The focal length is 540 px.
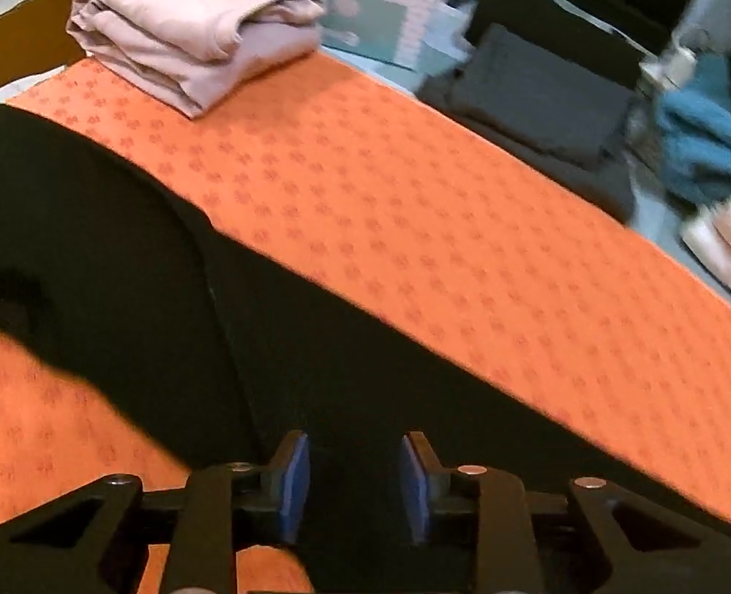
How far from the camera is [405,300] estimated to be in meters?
0.33

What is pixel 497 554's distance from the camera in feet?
0.21

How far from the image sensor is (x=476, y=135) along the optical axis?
1.448ft

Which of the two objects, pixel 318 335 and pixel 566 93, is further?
pixel 566 93

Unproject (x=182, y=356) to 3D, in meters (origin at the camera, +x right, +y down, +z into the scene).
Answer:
(-0.093, 0.030, 0.264)

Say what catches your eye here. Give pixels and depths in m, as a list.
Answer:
- table (442,228): 0.368 m

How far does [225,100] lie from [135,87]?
8.1 cm

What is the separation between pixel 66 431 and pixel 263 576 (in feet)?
0.40

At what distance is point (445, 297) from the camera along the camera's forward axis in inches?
13.12

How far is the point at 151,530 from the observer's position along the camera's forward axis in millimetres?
83

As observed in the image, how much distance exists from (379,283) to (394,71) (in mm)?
257

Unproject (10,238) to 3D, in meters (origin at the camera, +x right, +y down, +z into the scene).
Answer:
(-0.219, -0.038, 0.284)

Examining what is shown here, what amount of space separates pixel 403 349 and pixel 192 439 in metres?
0.12

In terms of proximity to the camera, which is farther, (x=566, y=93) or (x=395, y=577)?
(x=566, y=93)

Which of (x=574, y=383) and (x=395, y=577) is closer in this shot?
(x=395, y=577)

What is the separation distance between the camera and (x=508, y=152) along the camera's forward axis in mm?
435

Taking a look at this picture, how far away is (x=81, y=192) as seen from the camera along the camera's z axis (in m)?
0.32

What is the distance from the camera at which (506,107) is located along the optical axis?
16.81 inches
